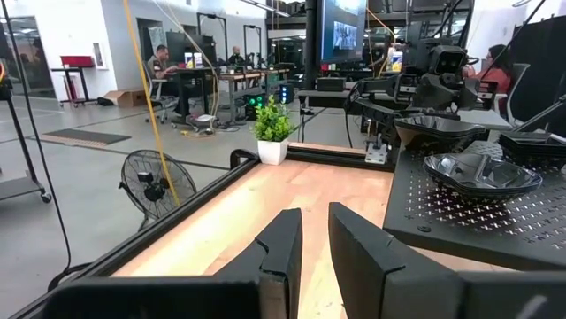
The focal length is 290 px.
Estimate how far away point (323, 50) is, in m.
1.135
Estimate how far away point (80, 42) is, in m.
5.806
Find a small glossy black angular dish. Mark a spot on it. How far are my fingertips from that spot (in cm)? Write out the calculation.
Where the fingertips would meet: pixel (312, 212), depth ≈ 11.0 cm
Small glossy black angular dish: pixel (431, 134), depth ≈ 37.4 cm
Ahead = object depth − fingertip depth = 37.4 − 11.0 = 26.4 cm
Right of the fingertips ≈ 18.1 cm
Down from the fingertips ≈ -5.6 cm
Straight-line distance = √(ahead² + right² + down²) = √(26.4² + 18.1² + (-5.6)²) = 32.5 cm
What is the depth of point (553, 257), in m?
0.192
